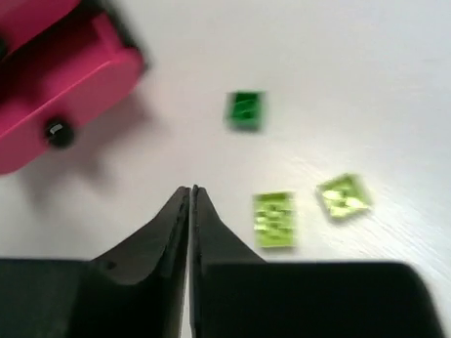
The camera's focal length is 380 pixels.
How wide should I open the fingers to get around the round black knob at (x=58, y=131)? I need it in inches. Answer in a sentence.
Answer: To fit around the round black knob at (x=58, y=131), the fingers should spread 1.0 inches.
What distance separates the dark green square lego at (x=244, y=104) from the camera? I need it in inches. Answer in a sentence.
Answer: From where the picture was taken, the dark green square lego at (x=244, y=104) is about 15.0 inches away.
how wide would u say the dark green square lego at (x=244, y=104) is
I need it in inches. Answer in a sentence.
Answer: The true width of the dark green square lego at (x=244, y=104) is 1.3 inches.
